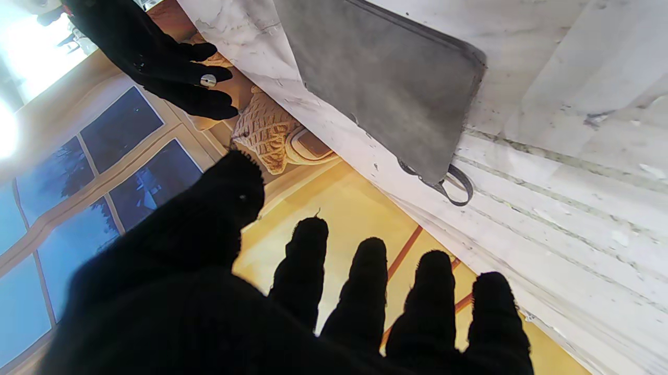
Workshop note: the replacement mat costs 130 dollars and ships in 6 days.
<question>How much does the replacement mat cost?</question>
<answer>130 dollars</answer>
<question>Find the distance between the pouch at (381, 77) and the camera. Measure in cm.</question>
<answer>28.2 cm</answer>
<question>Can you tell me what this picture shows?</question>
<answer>Two black hands reach toward a flat grey pouch on a worn white surface, with a printed-looking scene of windows and a woven item beside it.</answer>
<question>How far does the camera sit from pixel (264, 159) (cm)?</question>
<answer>66.9 cm</answer>
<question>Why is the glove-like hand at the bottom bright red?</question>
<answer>It isn't red; the hand at the bottom is black.</answer>
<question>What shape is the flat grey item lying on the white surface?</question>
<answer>Roughly rectangular</answer>
